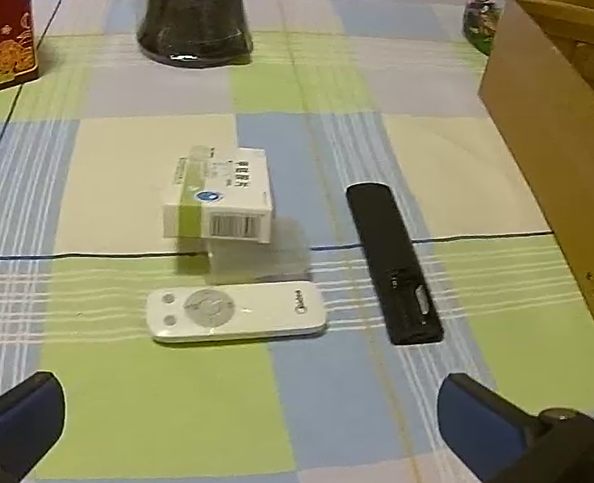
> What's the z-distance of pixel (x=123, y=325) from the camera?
374mm
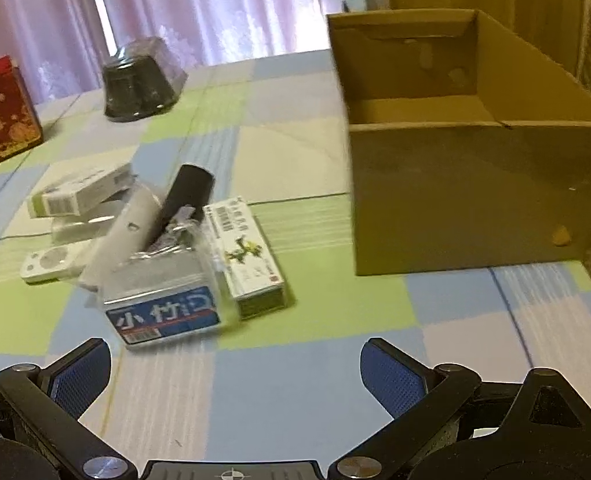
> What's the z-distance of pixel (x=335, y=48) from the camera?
528mm
